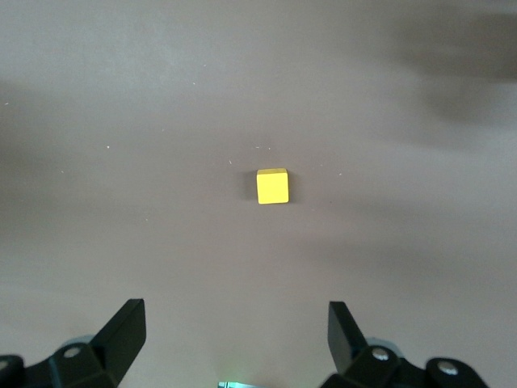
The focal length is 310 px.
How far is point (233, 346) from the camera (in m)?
0.644
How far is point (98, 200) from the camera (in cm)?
57.8
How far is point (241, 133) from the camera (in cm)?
53.4
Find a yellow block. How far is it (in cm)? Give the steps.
Pixel: (271, 181)
Endpoints: (271, 169), (273, 203)
Span in the image = √((273 - 271)² + (203 - 169)²) = 34 px
Actual span ≈ 5.5 cm
Distance from the camera = focal length · actual span / span in the image = 310 · 5.5 / 34 = 50.1 cm
